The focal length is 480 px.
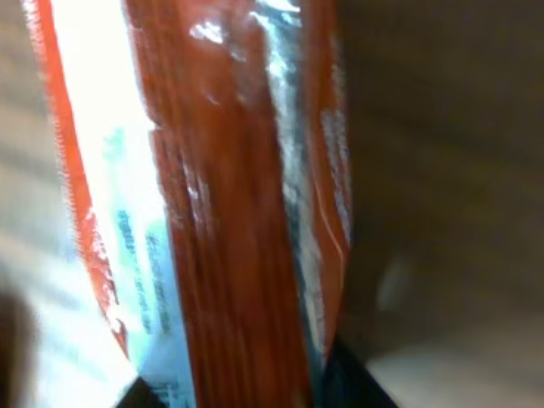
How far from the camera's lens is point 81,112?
6.1cm

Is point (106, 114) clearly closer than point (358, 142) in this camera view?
Yes

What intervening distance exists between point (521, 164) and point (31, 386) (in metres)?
0.112

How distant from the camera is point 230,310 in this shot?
0.066m

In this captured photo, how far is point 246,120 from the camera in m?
0.062

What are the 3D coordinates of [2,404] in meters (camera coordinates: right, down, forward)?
(-0.066, 0.049, 0.112)

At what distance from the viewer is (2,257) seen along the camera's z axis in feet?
0.318

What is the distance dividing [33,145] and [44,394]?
61 millimetres

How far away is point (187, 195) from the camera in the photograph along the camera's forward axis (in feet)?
0.204

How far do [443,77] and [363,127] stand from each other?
0.014 meters

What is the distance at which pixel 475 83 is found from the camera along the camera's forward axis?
76mm

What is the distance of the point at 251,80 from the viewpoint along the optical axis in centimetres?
6.1

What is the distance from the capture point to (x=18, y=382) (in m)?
0.109

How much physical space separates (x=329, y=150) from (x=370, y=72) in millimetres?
18

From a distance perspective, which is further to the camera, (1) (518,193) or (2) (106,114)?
(1) (518,193)

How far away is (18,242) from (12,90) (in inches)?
1.24

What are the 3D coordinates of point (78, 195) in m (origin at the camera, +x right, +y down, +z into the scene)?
(-0.027, -0.001, 0.064)

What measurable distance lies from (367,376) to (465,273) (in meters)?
0.028

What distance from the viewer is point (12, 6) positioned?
78 mm

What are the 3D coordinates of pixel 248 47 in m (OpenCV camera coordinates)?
(-0.003, -0.020, 0.060)

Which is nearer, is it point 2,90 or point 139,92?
point 139,92
